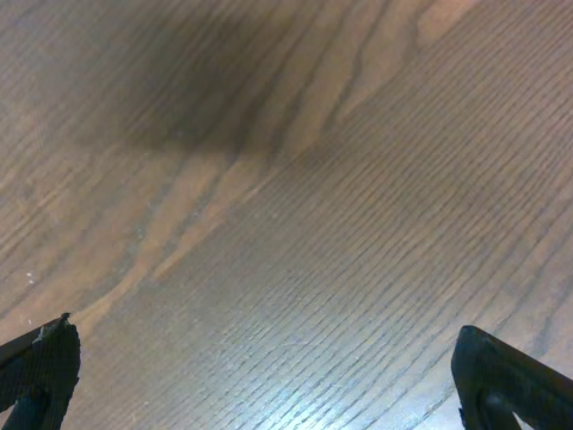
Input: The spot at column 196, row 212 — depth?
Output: About 9.5 in.
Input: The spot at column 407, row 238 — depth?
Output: About 9.3 in.
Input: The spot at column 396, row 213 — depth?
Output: About 9.4 in.
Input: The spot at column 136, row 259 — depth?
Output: About 9.4 in.
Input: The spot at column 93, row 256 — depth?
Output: About 9.5 in.
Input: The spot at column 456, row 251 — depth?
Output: About 9.3 in.
